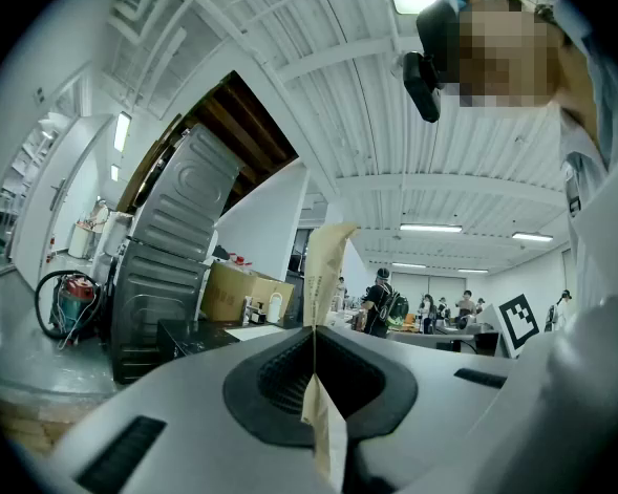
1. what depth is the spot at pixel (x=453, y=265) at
I'd say 3.66 meters.
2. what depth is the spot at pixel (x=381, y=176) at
I'd say 2.12 meters.
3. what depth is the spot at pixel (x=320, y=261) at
I'd say 0.11 meters.
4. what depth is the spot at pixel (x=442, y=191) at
I'd say 2.02 meters.
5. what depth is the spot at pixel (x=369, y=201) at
I'd say 2.87 meters.
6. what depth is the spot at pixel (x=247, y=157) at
I'd say 1.83 meters.
